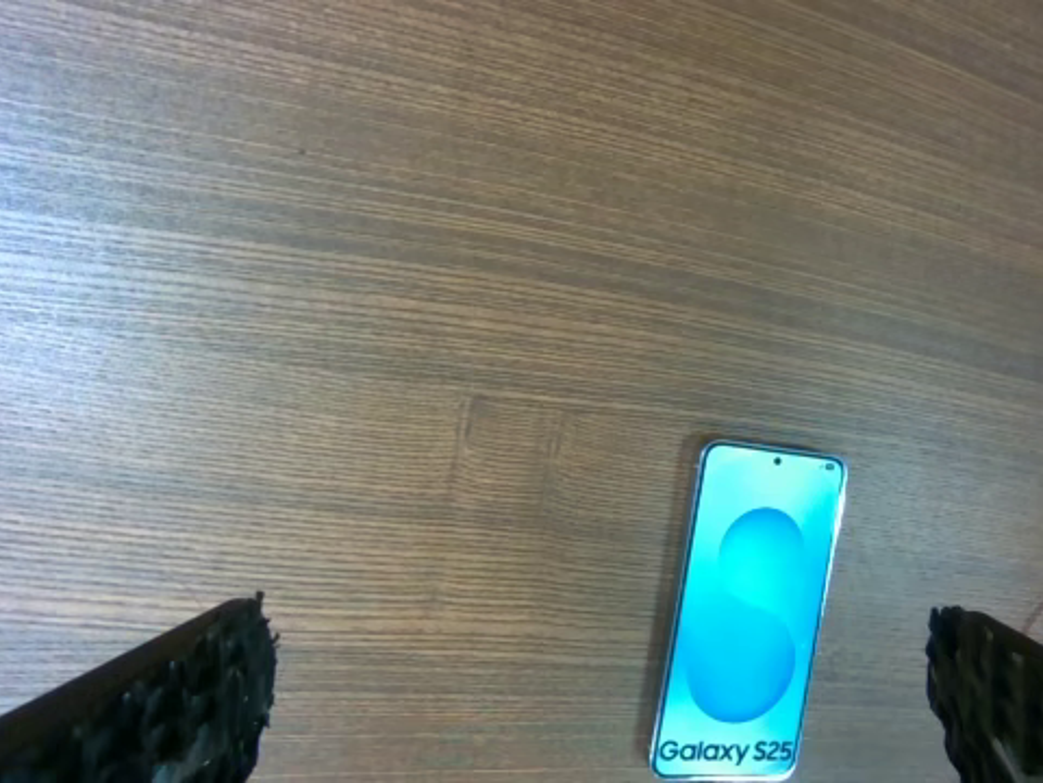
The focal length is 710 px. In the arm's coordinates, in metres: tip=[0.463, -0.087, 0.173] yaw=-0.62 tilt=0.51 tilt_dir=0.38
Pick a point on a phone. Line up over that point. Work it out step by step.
Phone: at (770, 492)
Where the gripper would land: (473, 464)
Gap right in the picture ≈ 0.124 m
Gap up in the picture ≈ -0.014 m
Picture right, in the arm's axes = (cos(yaw), sin(yaw)) = (cos(-0.62), sin(-0.62)) = (0.814, -0.581)
Picture up, in the arm's axes = (-sin(yaw), cos(yaw)) = (0.581, 0.814)
Move = gap right × picture right + gap up × picture up = 0.124 × (0.814, -0.581) + (-0.014) × (0.581, 0.814) = (0.093, -0.083) m
Goal = tip + move = (0.463, -0.087) + (0.093, -0.083) = (0.556, -0.170) m
Length of the move = √(0.093² + (-0.083)²) = 0.125 m
Lined up before moving (within 0.02 m)? 0.125 ≥ 0.02, so no
